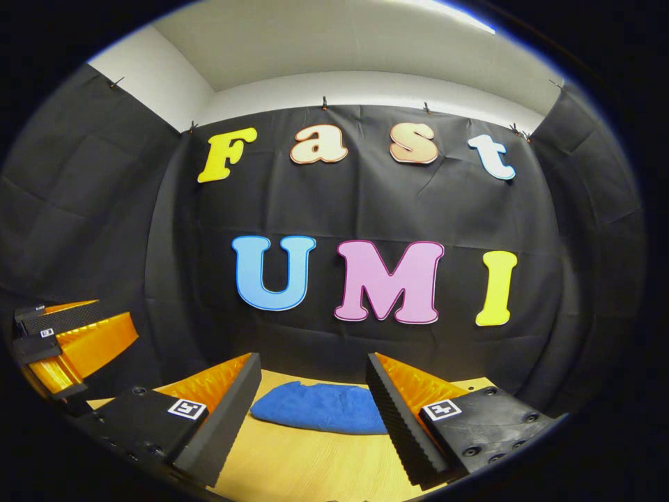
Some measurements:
the surface at <371, 163> observed depth (millimeters): 789
the surface at <199, 343> observed depth (millimeters): 802
the surface at <170, 291> observed depth (millimeters): 721
the surface at <233, 182> observed depth (millimeters): 839
the surface at <265, 245> observed depth (millimeters): 796
the surface at <203, 195> observed depth (millimeters): 842
the surface at <380, 301> distance to camera (millimeters): 729
spatial distance the surface at <380, 301> to the surface at <199, 343> (millimeters): 825
